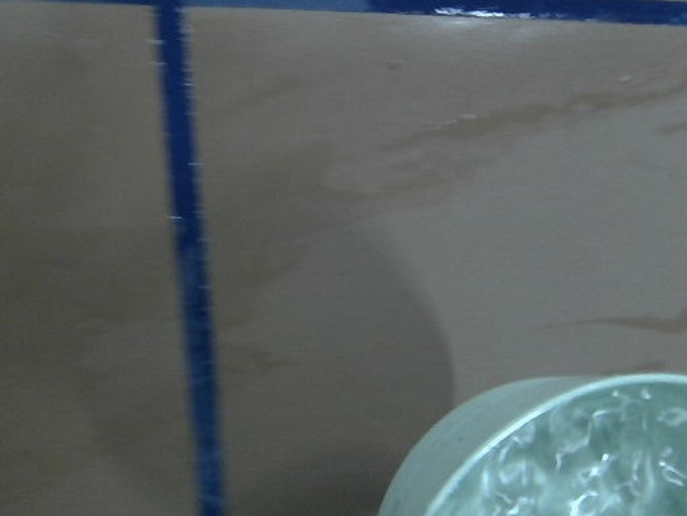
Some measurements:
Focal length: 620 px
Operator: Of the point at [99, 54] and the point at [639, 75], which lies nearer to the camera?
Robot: the point at [99, 54]
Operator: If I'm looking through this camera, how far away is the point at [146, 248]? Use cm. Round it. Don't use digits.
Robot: twenty-two centimetres
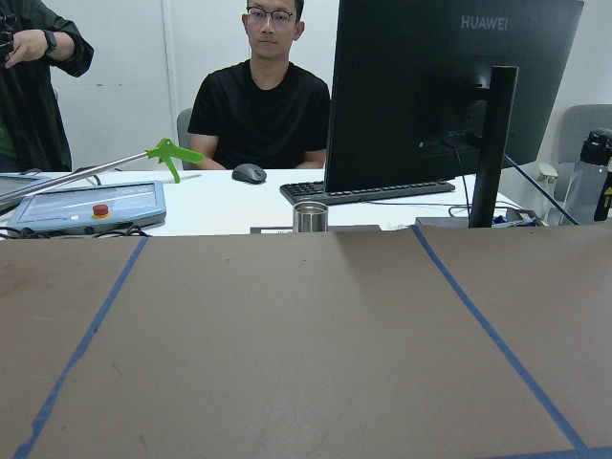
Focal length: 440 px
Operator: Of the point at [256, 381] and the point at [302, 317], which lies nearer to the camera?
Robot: the point at [256, 381]
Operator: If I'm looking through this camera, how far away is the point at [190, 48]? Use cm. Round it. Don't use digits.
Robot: two hundred thirty-two centimetres
